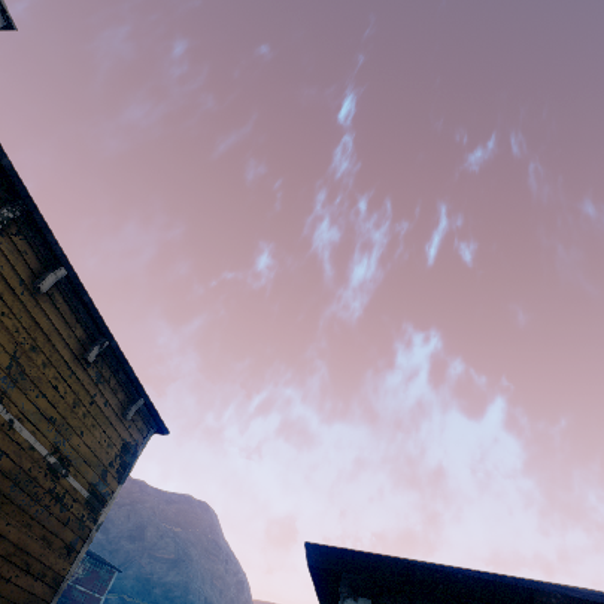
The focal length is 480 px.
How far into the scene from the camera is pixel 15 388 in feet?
24.4

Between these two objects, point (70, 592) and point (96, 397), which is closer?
point (96, 397)

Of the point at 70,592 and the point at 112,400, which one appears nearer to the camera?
the point at 112,400

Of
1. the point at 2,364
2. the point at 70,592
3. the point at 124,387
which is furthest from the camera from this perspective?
the point at 70,592

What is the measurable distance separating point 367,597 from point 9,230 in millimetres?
6924

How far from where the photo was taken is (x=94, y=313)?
8571 millimetres

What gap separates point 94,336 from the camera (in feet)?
29.2

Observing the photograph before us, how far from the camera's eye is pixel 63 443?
331 inches

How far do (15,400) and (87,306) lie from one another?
1827 millimetres

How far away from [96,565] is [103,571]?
796 millimetres

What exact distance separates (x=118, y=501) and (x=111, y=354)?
78.6 meters

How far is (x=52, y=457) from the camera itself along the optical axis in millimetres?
8187

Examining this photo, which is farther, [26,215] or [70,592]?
[70,592]

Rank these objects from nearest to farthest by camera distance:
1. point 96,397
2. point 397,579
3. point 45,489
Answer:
point 397,579, point 45,489, point 96,397

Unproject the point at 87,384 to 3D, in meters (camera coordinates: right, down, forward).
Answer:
(-3.77, 1.53, 8.84)

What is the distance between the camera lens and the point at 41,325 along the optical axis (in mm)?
7800

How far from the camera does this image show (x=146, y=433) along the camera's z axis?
10724 mm

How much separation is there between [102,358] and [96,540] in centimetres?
6978

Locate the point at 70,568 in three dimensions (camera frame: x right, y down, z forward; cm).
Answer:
(-416, 491, 873)

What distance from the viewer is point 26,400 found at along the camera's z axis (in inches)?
301

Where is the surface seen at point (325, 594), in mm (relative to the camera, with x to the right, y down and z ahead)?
(163, 1889, 2904)

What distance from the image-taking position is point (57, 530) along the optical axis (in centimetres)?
839

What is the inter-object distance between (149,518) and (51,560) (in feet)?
245
